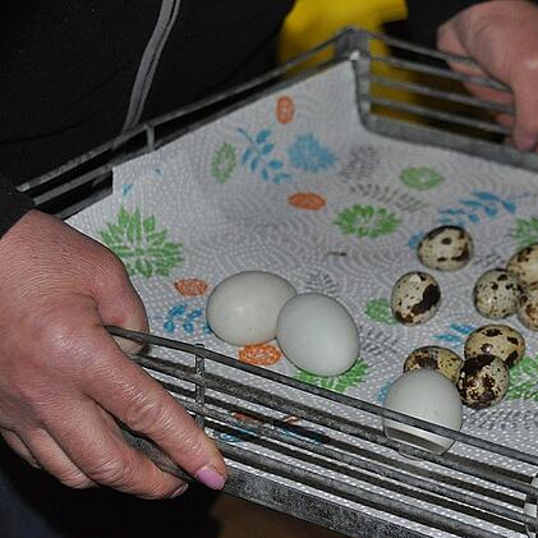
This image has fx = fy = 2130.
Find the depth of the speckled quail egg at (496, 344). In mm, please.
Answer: around 1071 millimeters
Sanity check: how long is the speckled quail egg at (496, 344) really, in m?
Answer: around 0.029 meters
